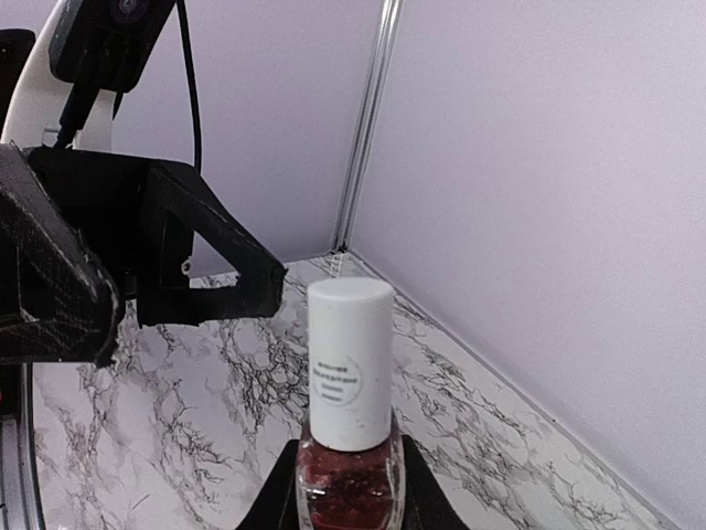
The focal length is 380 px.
Q: Given the dark red nail-polish bottle located at x=349, y=474 and the spot at x=237, y=380, return the one farther from the camera. Tell me briefly.
A: Probably the spot at x=237, y=380.
Q: Say the depth of the white cap located at x=350, y=362. (Unit: millimetres) Roughly is fine. Tell me briefly.
A: It's about 64 mm away.
Q: Which sits closer to the camera, the spot at x=374, y=369 or the spot at x=292, y=420, in this frame? Tell me briefly.
A: The spot at x=374, y=369, by the look of it.
